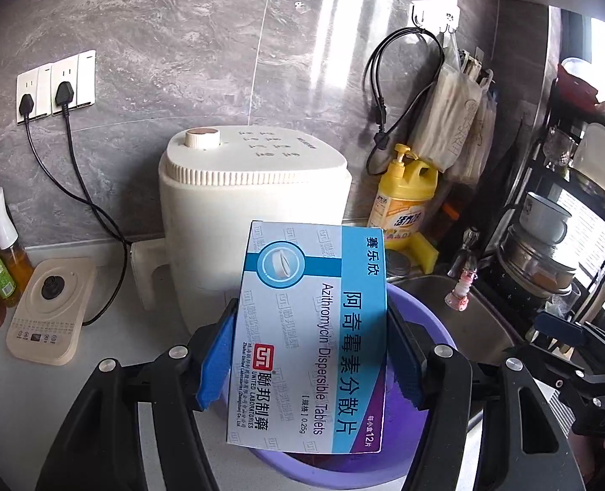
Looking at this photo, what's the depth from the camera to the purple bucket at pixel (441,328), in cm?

20.5 cm

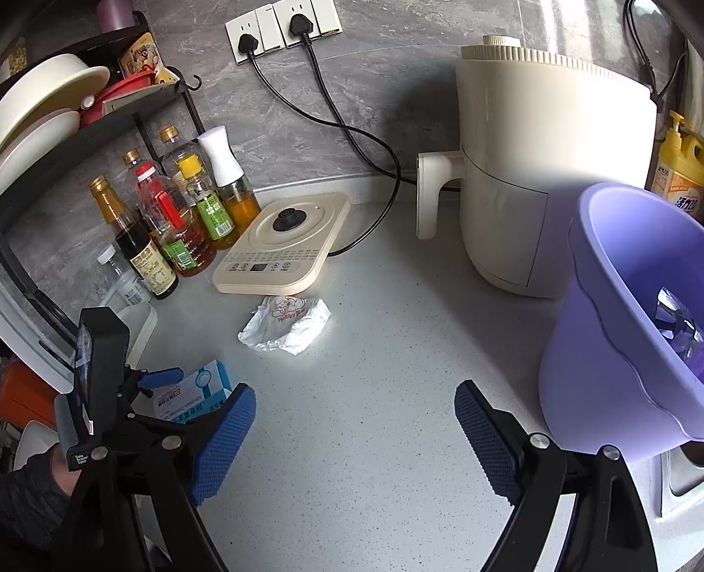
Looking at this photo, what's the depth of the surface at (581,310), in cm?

12.4 cm

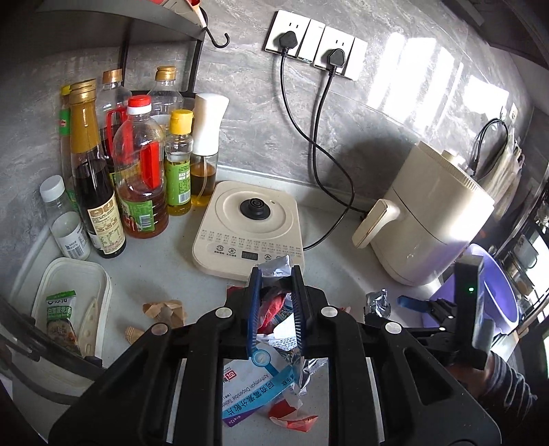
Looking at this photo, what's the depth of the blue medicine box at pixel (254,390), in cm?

16.9 cm

